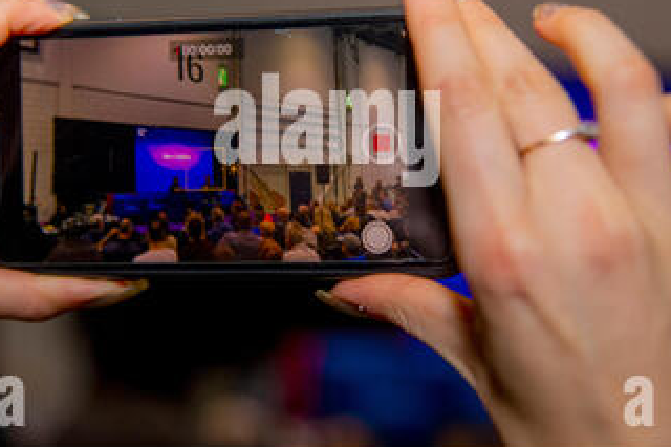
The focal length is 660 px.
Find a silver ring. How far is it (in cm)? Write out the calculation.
Location: (567, 135)
Edge pixels: (521, 150), (598, 126)
Span in the image = sqrt((598 - 521)^2 + (150 - 126)^2) = 81 px
Actual span: about 1.9 cm
Depth = focal length * actual span / span in the image = 660 * 1.9 / 81 = 15.5 cm
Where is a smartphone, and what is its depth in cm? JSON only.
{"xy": [208, 147], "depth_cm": 20.6}
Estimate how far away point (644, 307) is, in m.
0.15
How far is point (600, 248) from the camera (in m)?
0.15
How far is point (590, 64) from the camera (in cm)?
15.5
